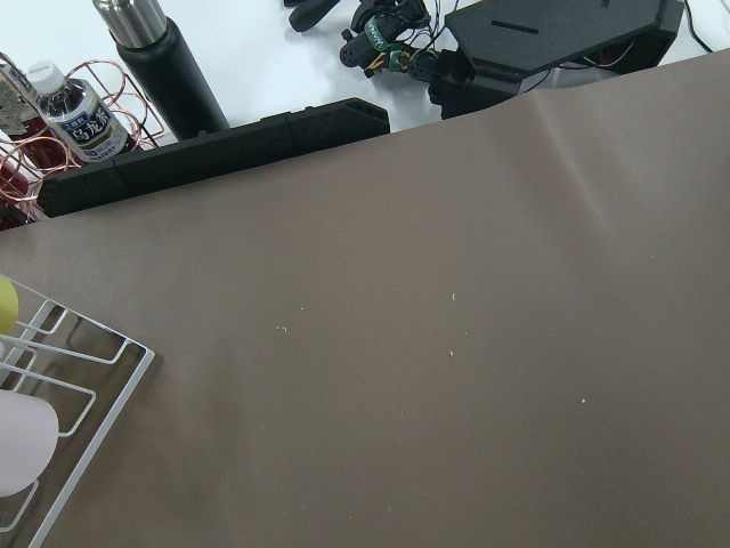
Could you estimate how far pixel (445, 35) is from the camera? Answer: 69.1 cm.
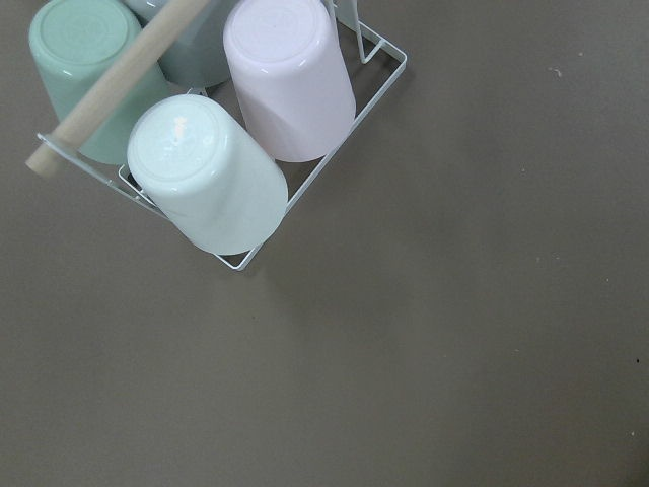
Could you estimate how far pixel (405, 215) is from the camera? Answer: 38.5 cm.
